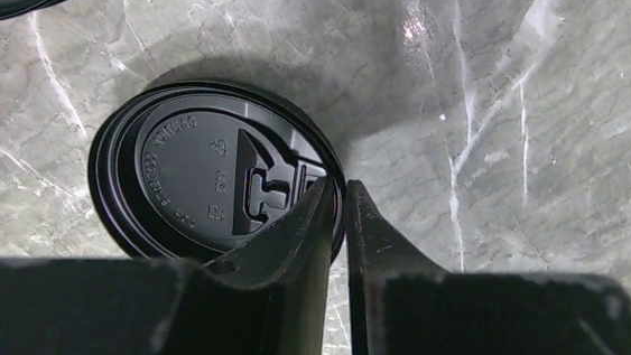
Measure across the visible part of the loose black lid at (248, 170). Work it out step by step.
Real size ≈ 9.6 cm
Endpoints: (87, 170), (341, 170)
Size in pixels = 341 - 87 = 254 px
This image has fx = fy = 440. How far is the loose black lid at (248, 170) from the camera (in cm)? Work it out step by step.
Depth = focal length · real size / size in pixels = 440 · 9.6 / 254 = 16.6 cm
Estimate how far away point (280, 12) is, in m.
0.14
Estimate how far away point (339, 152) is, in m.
0.17
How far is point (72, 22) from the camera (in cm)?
14.4
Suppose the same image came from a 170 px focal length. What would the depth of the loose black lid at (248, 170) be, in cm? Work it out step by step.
Depth = focal length · real size / size in pixels = 170 · 9.6 / 254 = 6.4 cm
